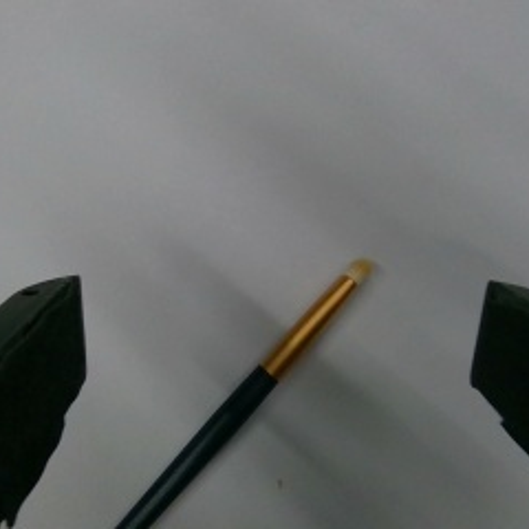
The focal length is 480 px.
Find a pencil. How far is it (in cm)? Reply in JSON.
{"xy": [258, 384], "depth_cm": 13.3}
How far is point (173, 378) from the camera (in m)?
0.139
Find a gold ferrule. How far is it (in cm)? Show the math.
Pixel: (307, 329)
Endpoints: (269, 373), (355, 276)
Apparent size = √((355 - 269)² + (373 - 276)²) = 130 px
Physical size ≈ 3.7 cm
Depth = focal length · physical size / apparent size = 480 · 3.7 / 130 = 13.7 cm
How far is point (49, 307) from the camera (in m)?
0.082
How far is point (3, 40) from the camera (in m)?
0.165
